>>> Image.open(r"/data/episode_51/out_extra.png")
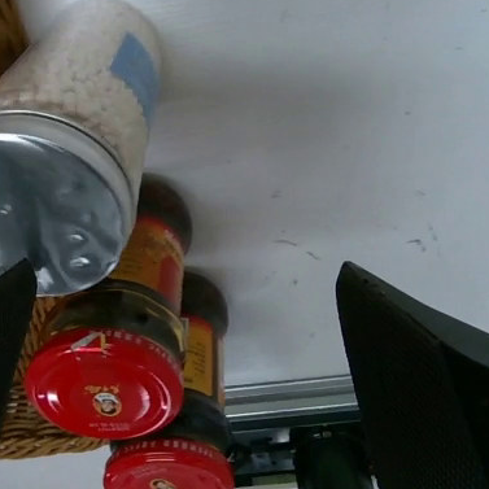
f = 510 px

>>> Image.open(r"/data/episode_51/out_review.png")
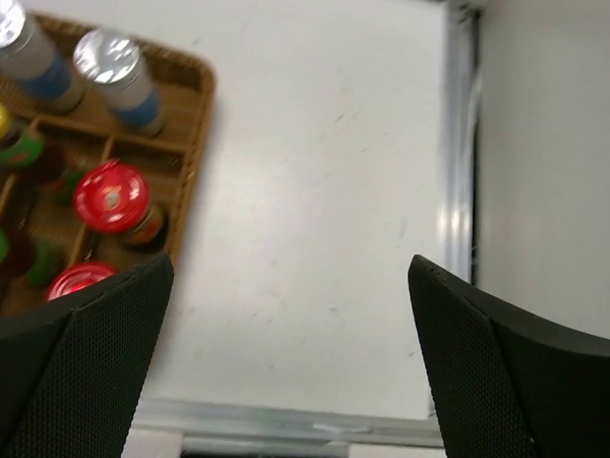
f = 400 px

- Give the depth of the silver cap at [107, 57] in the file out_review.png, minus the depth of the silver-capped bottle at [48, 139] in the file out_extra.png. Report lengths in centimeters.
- 24.0cm
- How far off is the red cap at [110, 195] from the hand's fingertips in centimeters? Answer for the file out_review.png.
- 27.4cm
